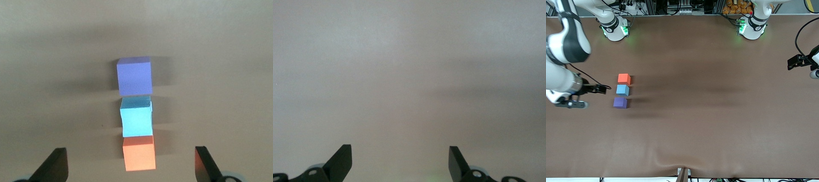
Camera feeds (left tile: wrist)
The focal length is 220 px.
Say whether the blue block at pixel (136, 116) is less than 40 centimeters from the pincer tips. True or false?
true

